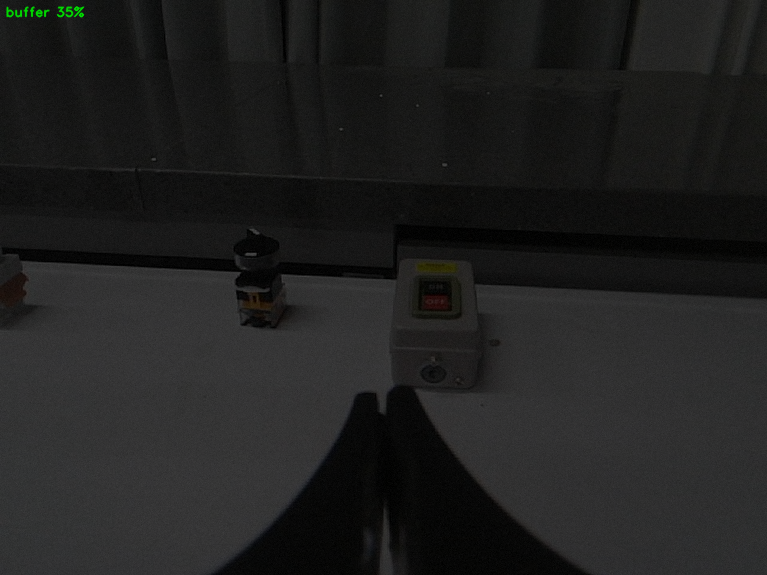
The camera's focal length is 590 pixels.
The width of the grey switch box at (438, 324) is 5.6 centimetres.
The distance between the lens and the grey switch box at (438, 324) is 38.1 centimetres.
